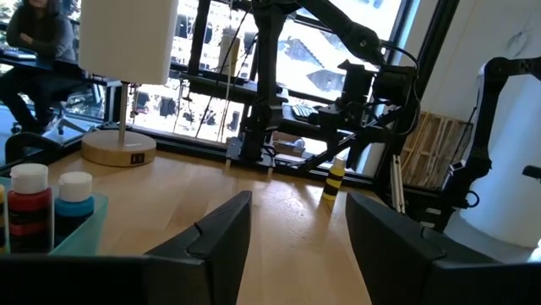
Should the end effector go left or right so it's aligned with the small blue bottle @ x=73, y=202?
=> Left.
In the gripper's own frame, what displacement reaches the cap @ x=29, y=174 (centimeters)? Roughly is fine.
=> 25 cm to the left / 5 cm down / 14 cm forward.
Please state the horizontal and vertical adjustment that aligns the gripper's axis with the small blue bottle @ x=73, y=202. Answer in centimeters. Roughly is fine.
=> 21 cm to the left / 8 cm down.
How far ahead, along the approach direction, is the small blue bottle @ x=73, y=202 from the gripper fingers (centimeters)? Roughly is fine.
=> Roughly 14 cm.
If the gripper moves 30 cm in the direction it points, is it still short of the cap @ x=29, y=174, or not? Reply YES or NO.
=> NO.
